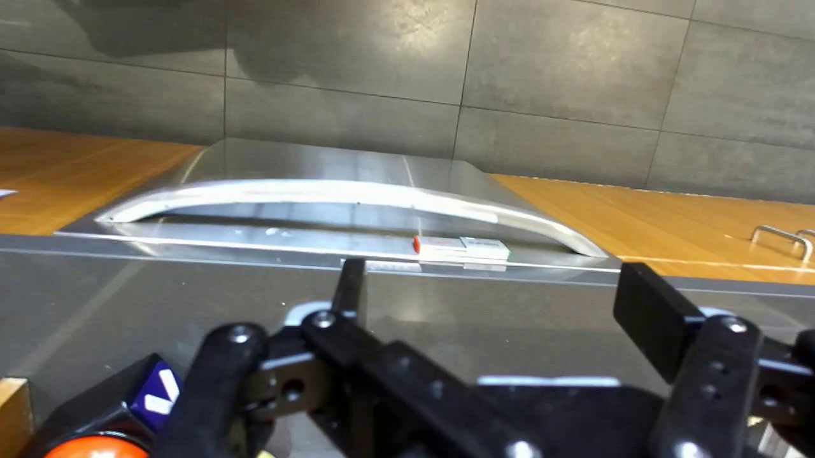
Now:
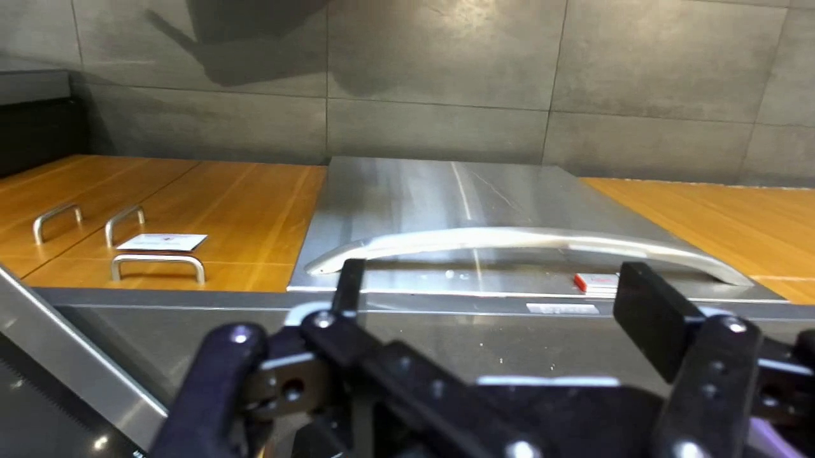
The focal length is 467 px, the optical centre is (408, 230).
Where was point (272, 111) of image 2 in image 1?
[164, 87]
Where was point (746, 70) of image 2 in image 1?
[651, 77]
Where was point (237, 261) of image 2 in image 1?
[36, 214]
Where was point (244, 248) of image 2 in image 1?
[55, 204]
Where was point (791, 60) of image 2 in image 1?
[693, 71]
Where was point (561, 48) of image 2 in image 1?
[471, 42]
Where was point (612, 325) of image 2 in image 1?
[434, 284]
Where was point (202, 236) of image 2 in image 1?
[11, 192]
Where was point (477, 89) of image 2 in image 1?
[387, 78]
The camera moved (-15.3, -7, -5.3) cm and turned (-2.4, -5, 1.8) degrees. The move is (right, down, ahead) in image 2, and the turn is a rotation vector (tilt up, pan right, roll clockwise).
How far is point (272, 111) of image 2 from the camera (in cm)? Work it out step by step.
Match in image 1: (164, 87)
Lens distortion: small
Without the rotation = (164, 87) rotated by (2.4, 5, -1.8) degrees = (206, 79)
Disparity in x = 206 - 272 = -66 px
Pixels from centre = 206 - 408 = -202 px
Depth = (focal length * move right - pixels from centre * move ahead) / disparity = (467 * (-15.3) - (-202) * (-5.3)) / (-66) = (-7145.1 - 1070.6) / (-66) = -8215.7 / (-66) = 124.5 cm
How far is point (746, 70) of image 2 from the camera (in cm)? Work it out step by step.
Match in image 1: (651, 77)
Lens distortion: small
Without the rotation = (651, 77) rotated by (2.4, 5, -1.8) degrees = (704, 38)
Disparity in x = 704 - 746 = -42 px
Pixels from centre = 704 - 408 = 296 px
Depth = (focal length * move right - pixels from centre * move ahead) / disparity = (467 * (-15.3) - 296 * (-5.3)) / (-42) = (-7145.1 - (-1568.8)) / (-42) = -5576.3 / (-42) = 132.8 cm
